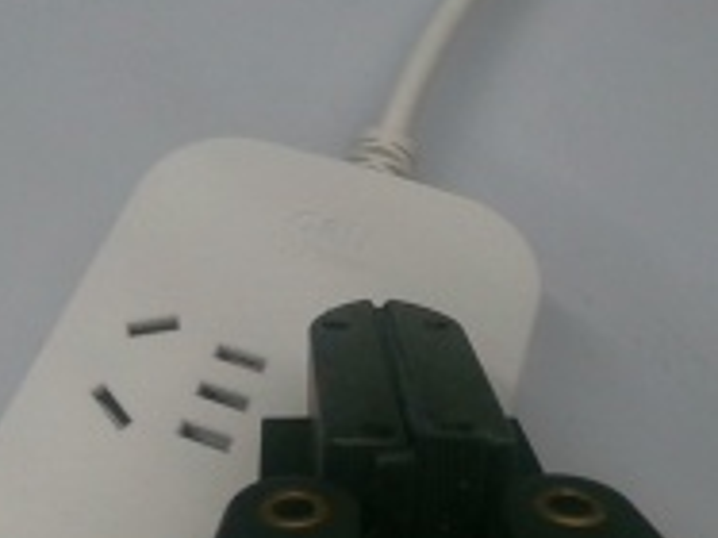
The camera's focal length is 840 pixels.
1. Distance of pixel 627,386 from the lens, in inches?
Somewhere near 6.2 in.
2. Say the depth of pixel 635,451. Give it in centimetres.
15.0 cm from the camera.
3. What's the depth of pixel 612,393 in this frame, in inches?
Around 6.1 in.
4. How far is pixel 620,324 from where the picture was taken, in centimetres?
About 16.3 cm.
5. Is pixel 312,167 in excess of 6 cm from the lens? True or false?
true
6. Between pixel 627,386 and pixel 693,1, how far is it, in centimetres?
Approximately 10.8 cm.
